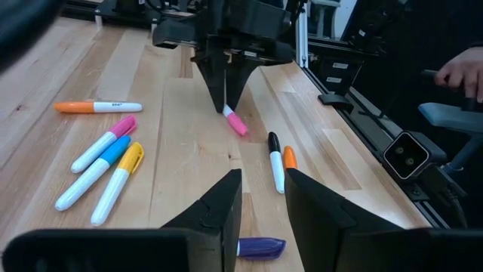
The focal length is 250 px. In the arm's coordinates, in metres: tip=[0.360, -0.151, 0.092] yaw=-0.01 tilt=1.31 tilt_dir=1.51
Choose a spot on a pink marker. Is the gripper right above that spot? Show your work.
Pink marker: at (237, 124)
Where the gripper would land: below the picture
Gap right in the picture ≈ -0.005 m
Gap up in the picture ≈ 0.180 m
Picture right, in the arm's axes = (cos(yaw), sin(yaw)) = (cos(-0.01), sin(-0.01)) = (1.000, -0.010)
Picture up, in the arm's axes = (-sin(yaw), cos(yaw)) = (0.010, 1.000)
Move = gap right × picture right + gap up × picture up = -0.005 × (1.000, -0.010) + 0.180 × (0.010, 1.000) = (-0.003, 0.180) m
Target = tip + move = (0.360, -0.151) + (-0.003, 0.180) = (0.357, 0.029) m
Length of the move = √((-0.003)² + 0.180²) = 0.180 m
Lined up (within 0.02 m)? 0.180 ≥ 0.02, so no
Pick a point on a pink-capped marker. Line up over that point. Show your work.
Pink-capped marker: at (126, 125)
Where the gripper would land: below the picture
Gap right in the picture ≈ -0.124 m
Gap up in the picture ≈ 0.144 m
Picture right, in the arm's axes = (cos(yaw), sin(yaw)) = (cos(-0.01), sin(-0.01)) = (1.000, -0.010)
Picture up, in the arm's axes = (-sin(yaw), cos(yaw)) = (0.010, 1.000)
Move = gap right × picture right + gap up × picture up = -0.124 × (1.000, -0.010) + 0.144 × (0.010, 1.000) = (-0.123, 0.145) m
Target = tip + move = (0.360, -0.151) + (-0.123, 0.145) = (0.237, -0.006) m
Length of the move = √((-0.123)² + 0.145²) = 0.190 m
Lined up before moving (within 0.02 m)? 0.190 ≥ 0.02, so no
